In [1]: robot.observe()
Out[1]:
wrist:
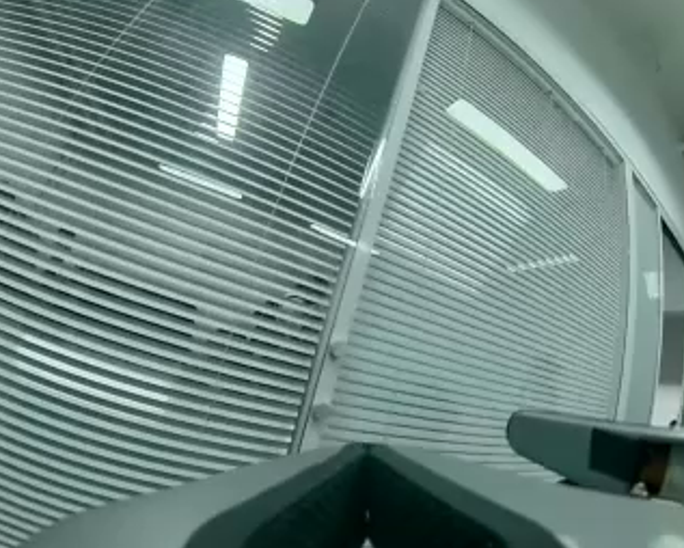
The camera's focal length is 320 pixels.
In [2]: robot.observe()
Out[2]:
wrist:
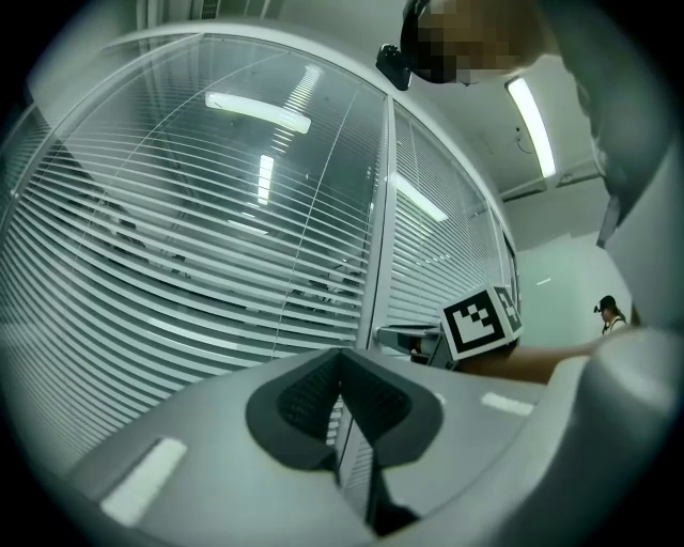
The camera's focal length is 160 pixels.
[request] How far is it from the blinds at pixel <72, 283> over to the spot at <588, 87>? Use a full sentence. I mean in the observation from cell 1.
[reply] The actual distance between the blinds at pixel <72, 283> and the spot at <588, 87> is close to 1870 millimeters.
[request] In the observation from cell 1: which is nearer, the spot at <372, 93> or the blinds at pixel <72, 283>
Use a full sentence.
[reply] Weighing the spot at <372, 93> against the blinds at pixel <72, 283> for camera distance, the nearer is the blinds at pixel <72, 283>.
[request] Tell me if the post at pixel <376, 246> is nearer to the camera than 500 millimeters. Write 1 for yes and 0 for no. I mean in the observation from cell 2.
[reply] 1
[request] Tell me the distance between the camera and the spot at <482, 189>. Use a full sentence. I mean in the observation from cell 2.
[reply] The spot at <482, 189> sits 1045 millimeters from the camera.
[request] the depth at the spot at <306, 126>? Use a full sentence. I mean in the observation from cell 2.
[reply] The spot at <306, 126> has a depth from the camera of 337 millimeters.
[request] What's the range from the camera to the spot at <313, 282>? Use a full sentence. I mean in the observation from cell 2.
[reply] In camera coordinates, the spot at <313, 282> has a depth of 289 millimeters.
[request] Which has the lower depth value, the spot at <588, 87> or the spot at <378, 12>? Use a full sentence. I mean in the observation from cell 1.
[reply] Between the spot at <588, 87> and the spot at <378, 12>, the one closer to the camera is the spot at <378, 12>.
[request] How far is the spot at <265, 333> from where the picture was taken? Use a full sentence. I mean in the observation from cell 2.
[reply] The z-distance from the camera to the spot at <265, 333> is 232 millimeters.
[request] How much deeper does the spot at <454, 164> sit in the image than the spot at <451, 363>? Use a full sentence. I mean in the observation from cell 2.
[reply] The spot at <454, 164> sits deeper in the scene than the spot at <451, 363>, by 730 millimeters.
